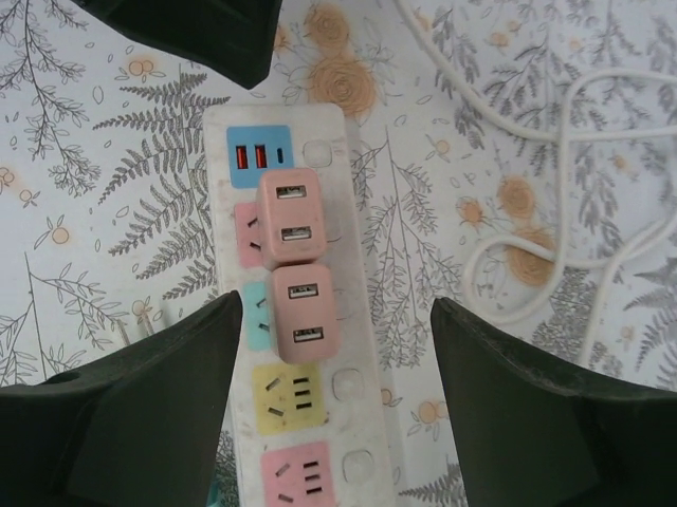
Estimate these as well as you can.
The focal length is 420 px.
Question: If this image loads line by line from the bottom up, which of the pink plug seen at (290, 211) or the power strip appears on screen first?
Answer: the power strip

Question: If y grows downward from the top of the photo, does the power strip have a smaller y than the pink plug?
Answer: no

